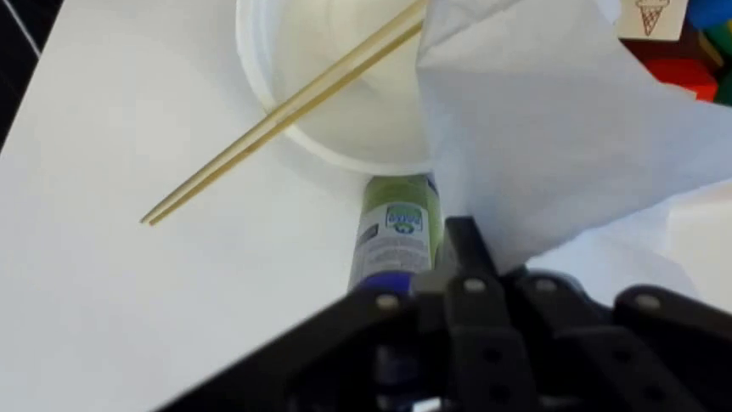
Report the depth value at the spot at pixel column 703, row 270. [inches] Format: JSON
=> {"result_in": 14.6}
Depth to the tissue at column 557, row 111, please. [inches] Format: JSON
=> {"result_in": 6.4}
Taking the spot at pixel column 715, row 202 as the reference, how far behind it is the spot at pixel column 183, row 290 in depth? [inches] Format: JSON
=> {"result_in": 3.5}
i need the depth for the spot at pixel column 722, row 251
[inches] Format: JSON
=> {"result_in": 14.6}
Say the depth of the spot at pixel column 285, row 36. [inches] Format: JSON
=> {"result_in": 13.4}
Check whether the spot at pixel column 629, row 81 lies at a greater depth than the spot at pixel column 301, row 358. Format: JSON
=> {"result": true}
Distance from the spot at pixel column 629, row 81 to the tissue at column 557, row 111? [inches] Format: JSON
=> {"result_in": 0.8}
